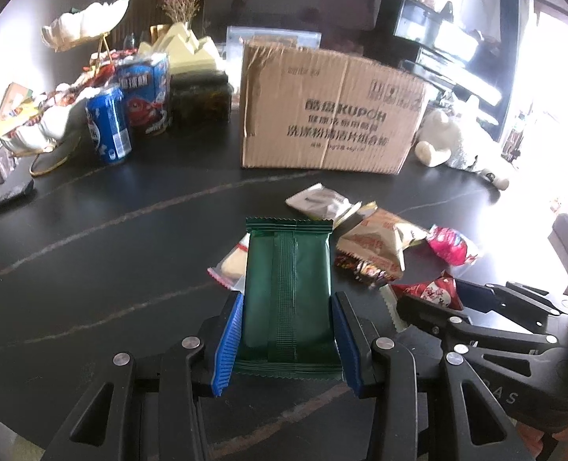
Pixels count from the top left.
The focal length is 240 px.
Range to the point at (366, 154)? The z-distance from the camera to the point at (366, 154) is 30.0cm.
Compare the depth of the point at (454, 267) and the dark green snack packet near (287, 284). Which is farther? Comparing the dark green snack packet near (287, 284) and the point at (454, 267), the more distant object is the point at (454, 267).
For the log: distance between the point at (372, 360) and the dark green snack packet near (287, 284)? Taking depth into account, the point at (372, 360) and the dark green snack packet near (287, 284) are 6.2cm apart.
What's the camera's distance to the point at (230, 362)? Seen from the camera, the point at (230, 362) lies at a depth of 8.5cm.
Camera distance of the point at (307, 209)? The point at (307, 209) has a depth from the camera of 24.7cm.
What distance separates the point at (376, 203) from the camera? The point at (376, 203) has a depth from the camera of 28.6cm.
